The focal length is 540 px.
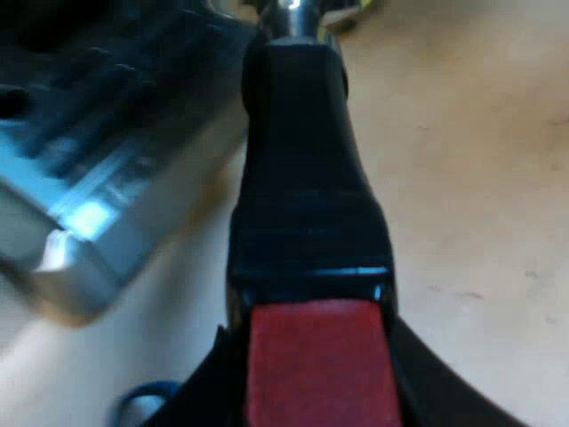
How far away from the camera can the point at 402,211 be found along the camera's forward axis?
30.8 centimetres

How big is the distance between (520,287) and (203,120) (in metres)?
0.189

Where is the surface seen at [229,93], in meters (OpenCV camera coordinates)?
(-0.030, -0.066, 0.267)

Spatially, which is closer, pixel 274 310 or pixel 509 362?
pixel 274 310

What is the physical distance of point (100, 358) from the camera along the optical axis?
9.79 inches

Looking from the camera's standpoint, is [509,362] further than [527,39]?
No

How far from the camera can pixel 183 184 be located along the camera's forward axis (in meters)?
0.263

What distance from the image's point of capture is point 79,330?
0.831 ft

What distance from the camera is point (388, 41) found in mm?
372

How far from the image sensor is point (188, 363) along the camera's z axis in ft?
0.828

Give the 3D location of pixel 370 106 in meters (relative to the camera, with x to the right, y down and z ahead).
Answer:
(0.050, -0.076, 0.342)

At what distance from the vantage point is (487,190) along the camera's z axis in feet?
1.055

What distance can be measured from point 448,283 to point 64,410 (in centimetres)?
19.6

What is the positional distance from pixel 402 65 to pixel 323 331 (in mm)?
320

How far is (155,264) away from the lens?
0.896 feet

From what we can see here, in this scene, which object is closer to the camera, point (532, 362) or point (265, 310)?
point (265, 310)

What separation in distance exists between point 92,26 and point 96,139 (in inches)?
2.73
